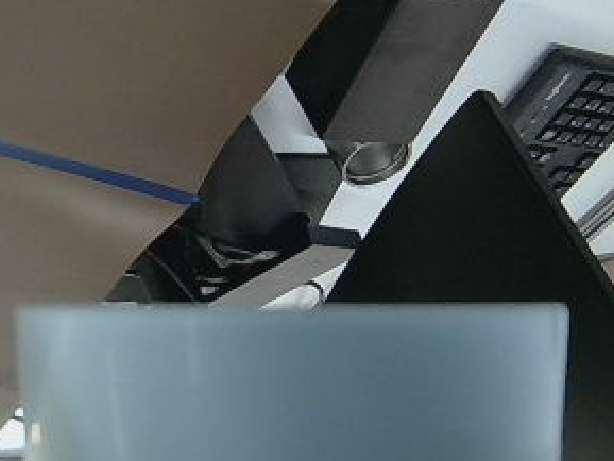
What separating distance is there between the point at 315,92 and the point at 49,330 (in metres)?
0.574

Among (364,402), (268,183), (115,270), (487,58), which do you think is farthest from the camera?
(487,58)

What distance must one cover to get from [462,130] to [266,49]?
0.440ft

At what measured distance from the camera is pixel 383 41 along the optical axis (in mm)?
629

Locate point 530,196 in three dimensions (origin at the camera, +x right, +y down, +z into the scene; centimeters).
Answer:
(12.0, -1.9, 54.9)

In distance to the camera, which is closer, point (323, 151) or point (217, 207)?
point (217, 207)

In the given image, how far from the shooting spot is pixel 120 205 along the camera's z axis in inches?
23.49

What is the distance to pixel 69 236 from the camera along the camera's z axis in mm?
602

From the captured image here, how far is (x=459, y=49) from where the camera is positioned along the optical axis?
2.177 feet

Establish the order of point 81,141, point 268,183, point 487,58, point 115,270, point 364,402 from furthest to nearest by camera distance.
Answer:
point 487,58, point 268,183, point 115,270, point 81,141, point 364,402

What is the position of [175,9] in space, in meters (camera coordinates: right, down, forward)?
(-0.067, -0.114, 0.496)

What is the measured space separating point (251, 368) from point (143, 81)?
1.441 ft

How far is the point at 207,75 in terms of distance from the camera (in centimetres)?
54.1

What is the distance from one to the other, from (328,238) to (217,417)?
2.224 feet

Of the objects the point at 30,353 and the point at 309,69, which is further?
the point at 309,69

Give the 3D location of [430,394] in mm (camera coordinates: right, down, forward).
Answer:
(13, 18, 109)

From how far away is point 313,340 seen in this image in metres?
0.105

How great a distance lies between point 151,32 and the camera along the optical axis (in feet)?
1.645

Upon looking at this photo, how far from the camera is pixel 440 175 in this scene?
60.9 cm

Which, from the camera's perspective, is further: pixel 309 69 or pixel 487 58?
pixel 487 58

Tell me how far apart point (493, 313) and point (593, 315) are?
40.8 cm

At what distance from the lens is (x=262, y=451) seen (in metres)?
0.106

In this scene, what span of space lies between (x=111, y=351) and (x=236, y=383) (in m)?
0.014
